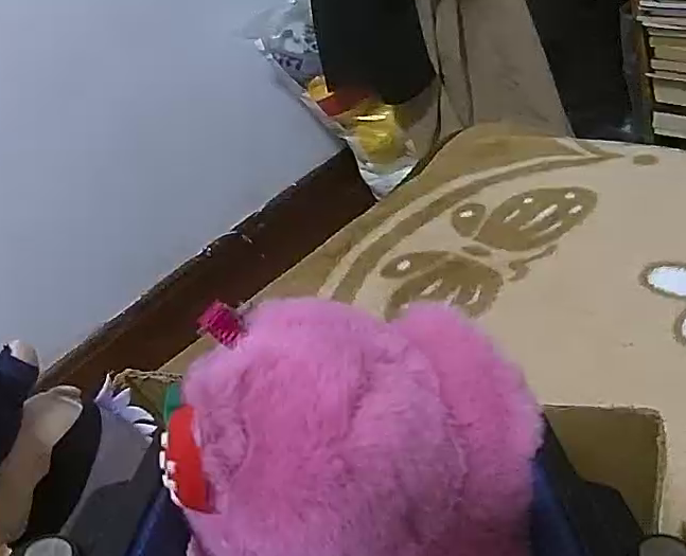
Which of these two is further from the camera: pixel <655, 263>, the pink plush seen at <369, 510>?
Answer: Pixel <655, 263>.
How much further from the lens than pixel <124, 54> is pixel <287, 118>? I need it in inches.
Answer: 9.8in.
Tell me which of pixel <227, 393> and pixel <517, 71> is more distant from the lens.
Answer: Pixel <517, 71>.
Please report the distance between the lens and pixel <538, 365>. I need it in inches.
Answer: 14.6in.
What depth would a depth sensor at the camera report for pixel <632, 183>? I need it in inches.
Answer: 18.9in.
